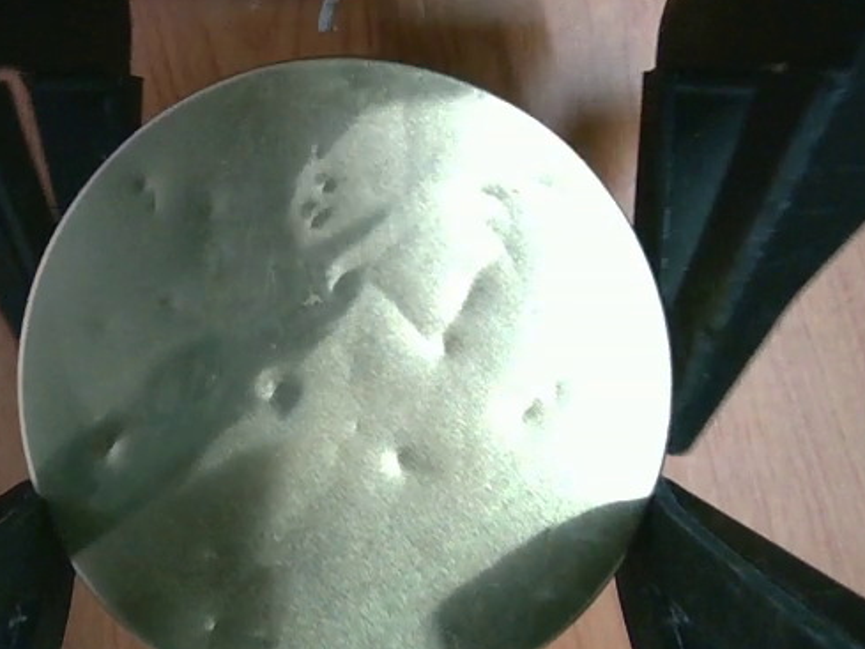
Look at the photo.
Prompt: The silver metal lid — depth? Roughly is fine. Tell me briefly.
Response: Depth: 9 centimetres.

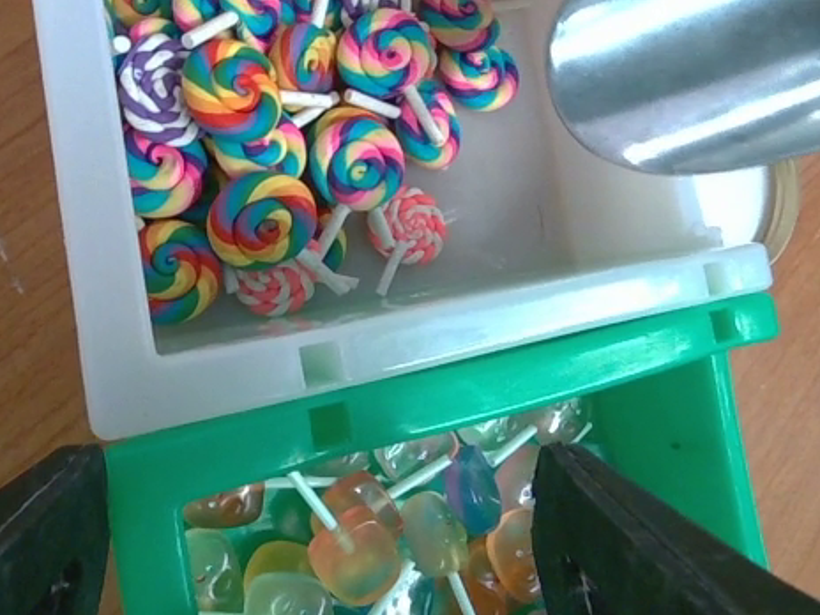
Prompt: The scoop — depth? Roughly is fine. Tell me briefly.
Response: Depth: 14 centimetres.

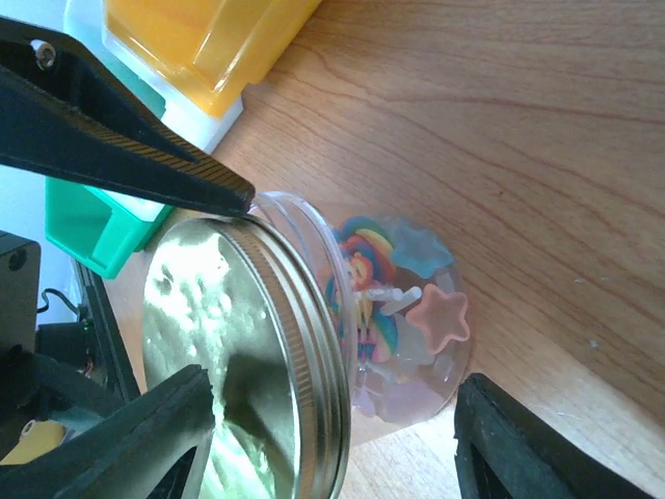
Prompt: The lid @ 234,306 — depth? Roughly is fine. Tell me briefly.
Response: Depth: 9 centimetres.

